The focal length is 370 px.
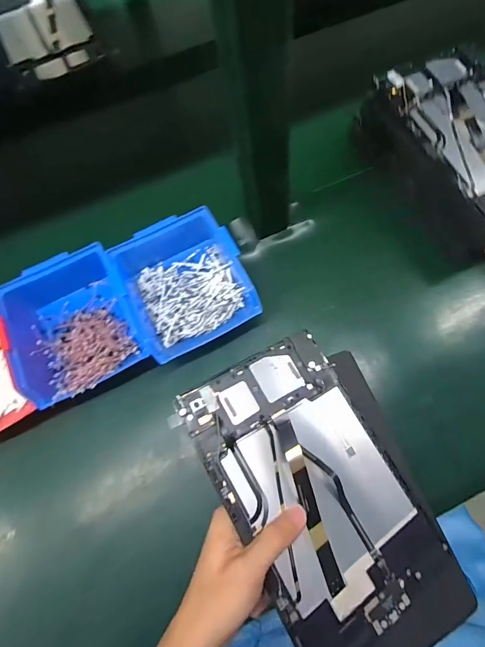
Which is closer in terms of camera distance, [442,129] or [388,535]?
[388,535]

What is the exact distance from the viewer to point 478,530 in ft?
1.56

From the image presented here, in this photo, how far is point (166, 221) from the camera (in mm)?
410

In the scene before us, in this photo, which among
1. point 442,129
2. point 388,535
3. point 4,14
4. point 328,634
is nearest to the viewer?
point 328,634

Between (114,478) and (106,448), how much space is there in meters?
0.03

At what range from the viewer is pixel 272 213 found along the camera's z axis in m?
0.38

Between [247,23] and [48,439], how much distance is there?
43.0 centimetres

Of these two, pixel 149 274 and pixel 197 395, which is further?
pixel 149 274

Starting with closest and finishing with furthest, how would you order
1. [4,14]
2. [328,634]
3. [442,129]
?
[328,634], [442,129], [4,14]

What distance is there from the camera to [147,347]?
0.39m

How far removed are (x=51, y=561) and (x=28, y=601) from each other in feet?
0.14

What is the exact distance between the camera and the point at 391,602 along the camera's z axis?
30.4cm

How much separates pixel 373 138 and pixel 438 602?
0.49 m

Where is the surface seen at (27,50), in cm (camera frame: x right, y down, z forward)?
(-34.3, -44.1, 61.0)

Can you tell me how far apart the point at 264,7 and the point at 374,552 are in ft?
1.35

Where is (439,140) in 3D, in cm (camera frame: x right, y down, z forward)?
(22.3, -20.8, 39.4)

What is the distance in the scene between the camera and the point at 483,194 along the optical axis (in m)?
0.37

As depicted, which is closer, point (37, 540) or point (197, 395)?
point (197, 395)

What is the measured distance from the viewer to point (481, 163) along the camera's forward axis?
0.38m

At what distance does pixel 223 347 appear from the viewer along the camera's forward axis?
1.483ft

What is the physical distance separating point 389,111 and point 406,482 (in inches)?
16.09

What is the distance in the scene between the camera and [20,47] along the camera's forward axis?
2.001ft

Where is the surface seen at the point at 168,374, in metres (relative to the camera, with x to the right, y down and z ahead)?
(-0.079, 0.054, 0.426)
